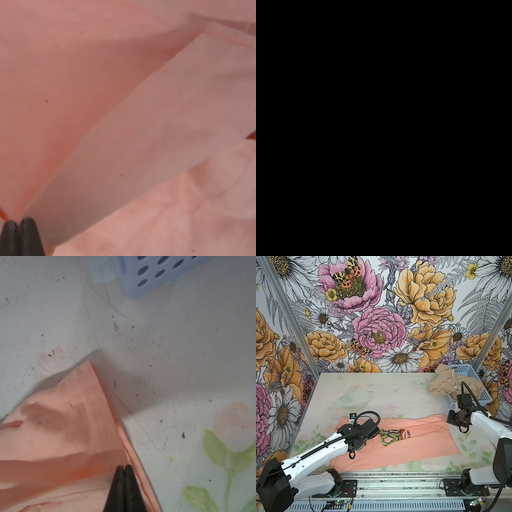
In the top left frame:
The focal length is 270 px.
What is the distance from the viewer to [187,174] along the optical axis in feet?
0.653

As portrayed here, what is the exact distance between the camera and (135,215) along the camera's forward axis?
19.7 centimetres

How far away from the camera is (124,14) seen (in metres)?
0.193

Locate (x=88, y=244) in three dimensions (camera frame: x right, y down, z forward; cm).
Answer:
(-2.8, 7.2, 19.2)

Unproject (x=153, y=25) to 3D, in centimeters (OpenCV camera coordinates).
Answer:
(1.6, -6.6, 19.6)

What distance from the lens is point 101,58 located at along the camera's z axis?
0.191m

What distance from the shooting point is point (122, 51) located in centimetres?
19.4

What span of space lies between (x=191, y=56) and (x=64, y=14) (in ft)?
0.281

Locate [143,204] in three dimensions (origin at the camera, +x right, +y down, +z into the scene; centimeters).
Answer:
(0.7, 4.5, 19.7)

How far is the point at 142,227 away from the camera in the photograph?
198 mm

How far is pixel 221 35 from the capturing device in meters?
0.196

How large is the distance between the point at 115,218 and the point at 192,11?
0.138m

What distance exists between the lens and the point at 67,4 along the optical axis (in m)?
0.184

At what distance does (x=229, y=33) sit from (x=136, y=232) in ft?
0.428

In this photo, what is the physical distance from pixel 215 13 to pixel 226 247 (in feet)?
0.442

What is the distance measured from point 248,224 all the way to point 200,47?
0.329 feet

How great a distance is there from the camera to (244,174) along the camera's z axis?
0.645 ft
